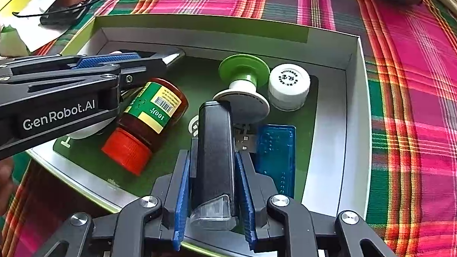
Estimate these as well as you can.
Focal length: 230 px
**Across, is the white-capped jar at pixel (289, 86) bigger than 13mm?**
yes

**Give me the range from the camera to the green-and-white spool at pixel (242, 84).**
I'd say 133mm.

